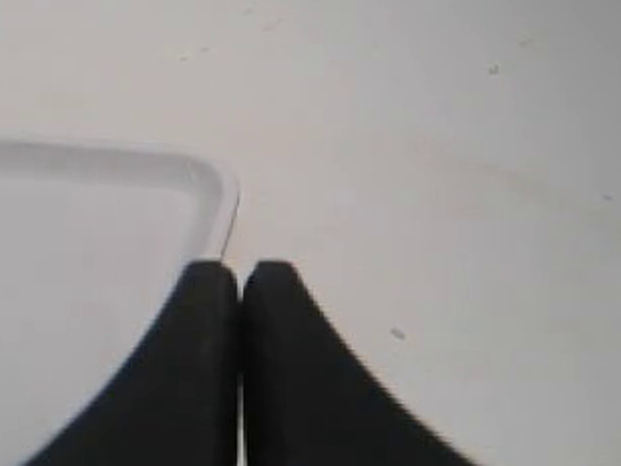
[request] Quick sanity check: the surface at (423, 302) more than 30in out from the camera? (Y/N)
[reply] N
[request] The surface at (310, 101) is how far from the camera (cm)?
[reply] 48.0cm
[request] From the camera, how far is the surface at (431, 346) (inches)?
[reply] 14.2in
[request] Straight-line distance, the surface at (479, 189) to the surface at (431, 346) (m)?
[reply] 0.094m
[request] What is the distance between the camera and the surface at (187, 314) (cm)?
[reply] 10.1cm
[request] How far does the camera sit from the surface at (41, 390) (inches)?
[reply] 13.4in
